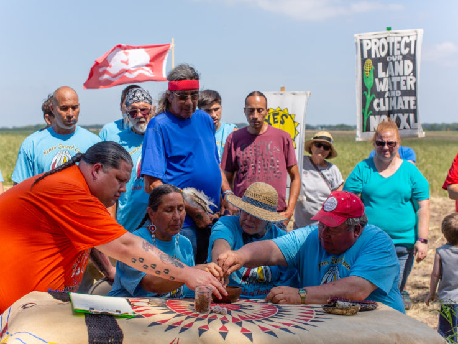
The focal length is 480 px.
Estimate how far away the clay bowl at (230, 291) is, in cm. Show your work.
Opposite edges: (212, 294), (240, 295)
Actual size ≈ 18.0 cm
Size in pixels = √((240 - 212)² + (295 - 294)²) = 28 px
Depth = focal length × actual size / size in pixels = 480 × 18.0 / 28 = 308.6 cm
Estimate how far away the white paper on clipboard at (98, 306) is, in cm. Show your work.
Opposite edges: (70, 301), (132, 307)
Actual size ≈ 33.0 cm
Size in pixels = √((132 - 70)² + (307 - 301)²) = 62 px
Depth = focal length × actual size / size in pixels = 480 × 33.0 / 62 = 255.5 cm
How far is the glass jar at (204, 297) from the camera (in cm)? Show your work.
Opposite edges: (203, 285), (202, 313)
Actual size ≈ 15.8 cm
Size in pixels = √((203 - 202)² + (313 - 285)²) = 28 px
Depth = focal length × actual size / size in pixels = 480 × 15.8 / 28 = 270.9 cm
